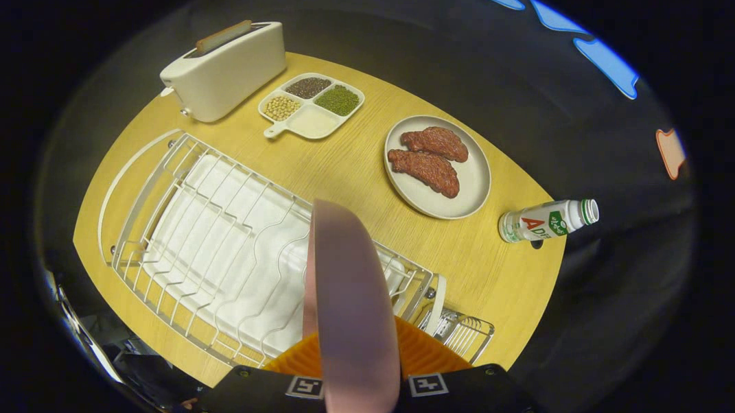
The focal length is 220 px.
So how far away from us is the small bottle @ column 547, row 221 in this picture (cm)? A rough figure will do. 26
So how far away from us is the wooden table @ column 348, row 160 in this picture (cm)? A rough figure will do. 34
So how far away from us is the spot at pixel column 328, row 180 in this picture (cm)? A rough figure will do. 32
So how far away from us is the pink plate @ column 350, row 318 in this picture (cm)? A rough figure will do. 7
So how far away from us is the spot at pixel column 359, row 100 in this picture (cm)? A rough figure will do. 37
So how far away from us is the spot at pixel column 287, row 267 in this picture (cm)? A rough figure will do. 27
